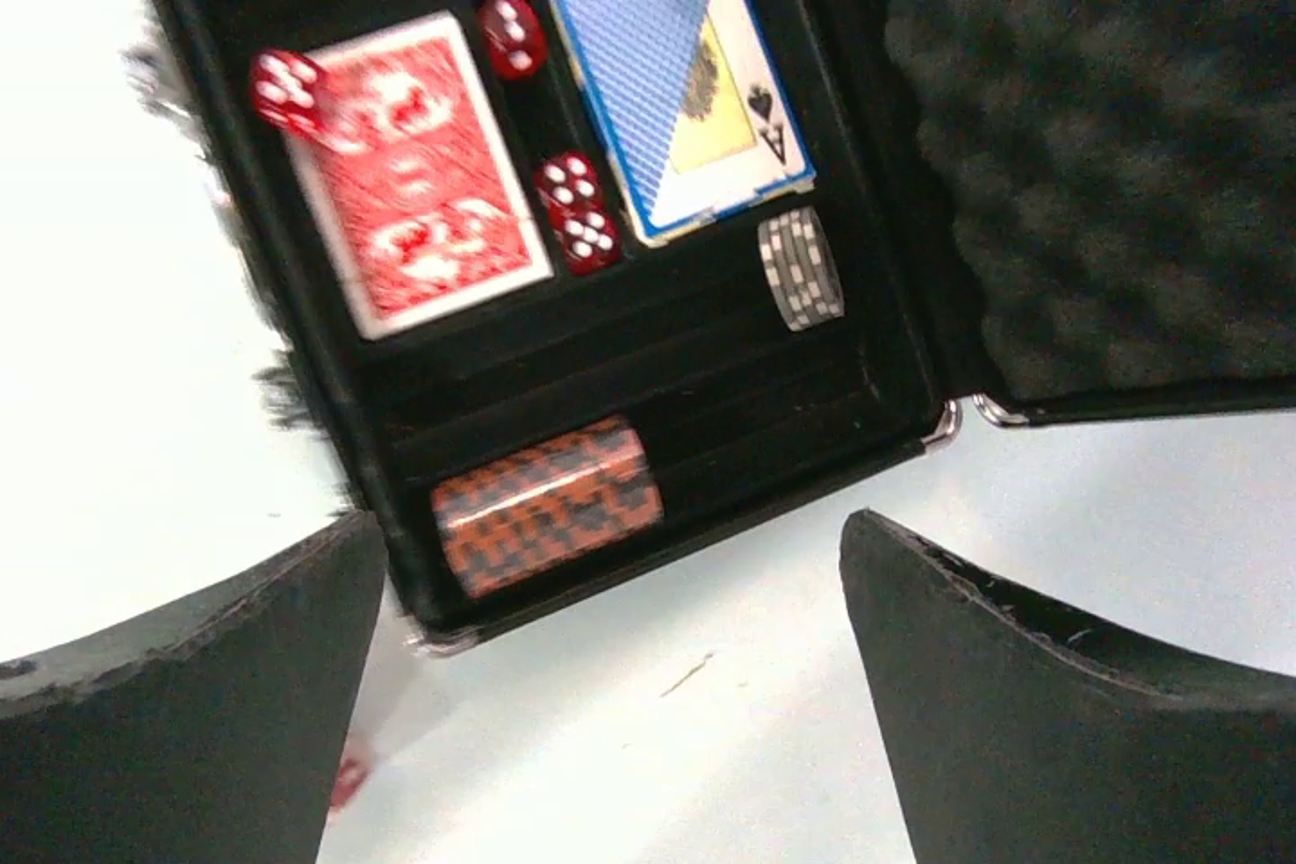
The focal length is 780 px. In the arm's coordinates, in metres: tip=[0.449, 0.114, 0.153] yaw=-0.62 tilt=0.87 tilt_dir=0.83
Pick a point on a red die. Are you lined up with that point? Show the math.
Red die: pixel (288, 94)
Spot straight below the gripper: (569, 484)
Offset right in the image ≈ -0.081 m
Offset up in the image ≈ 0.118 m
Image right, in the arm's axes = (cos(yaw), sin(yaw)) = (cos(-0.62), sin(-0.62)) = (0.814, -0.581)
Image up, in the arm's axes = (-sin(yaw), cos(yaw)) = (0.581, 0.814)
Move = offset right * image right + offset up * image up = -0.081 * (0.814, -0.581) + 0.118 * (0.581, 0.814) = (0.003, 0.143) m
New position = tip + move = (0.449, 0.114) + (0.003, 0.143) = (0.452, 0.257) m
Length of the move = sqrt(0.003^2 + 0.143^2) = 0.143 m
Lined up (within 0.02 m)? 0.143 >= 0.02, so no
